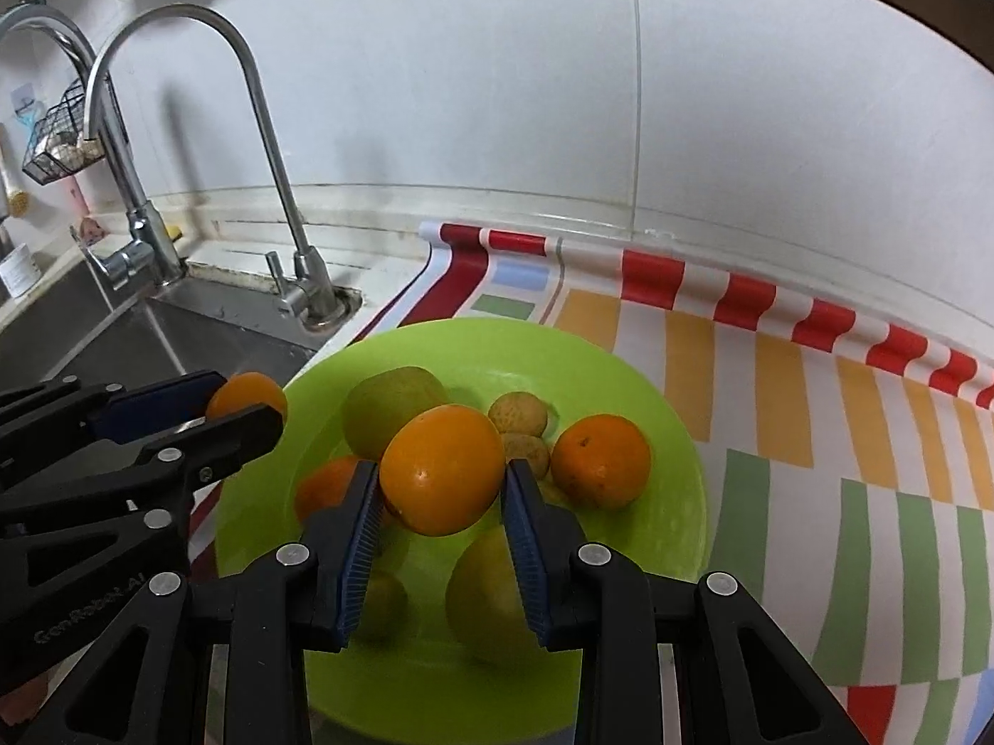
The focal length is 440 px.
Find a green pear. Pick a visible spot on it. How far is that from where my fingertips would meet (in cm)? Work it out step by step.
Where the fingertips would meet: pixel (445, 474), depth ≈ 12.9 cm
Green pear: pixel (385, 401), depth ≈ 18.2 cm
Ahead = object depth − fingertip depth = 18.2 − 12.9 = 5.3 cm
Right of the fingertips ≈ -2.5 cm
Down from the fingertips ≈ -1.7 cm
Distance = √(ahead² + right² + down²) = √(5.3² + (-2.5)² + (-1.7)²) = 6.1 cm
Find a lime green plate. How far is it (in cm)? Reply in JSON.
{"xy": [627, 394], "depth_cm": 20.7}
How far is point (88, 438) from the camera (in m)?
0.123
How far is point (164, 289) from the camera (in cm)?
45.4
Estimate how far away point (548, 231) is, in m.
0.295
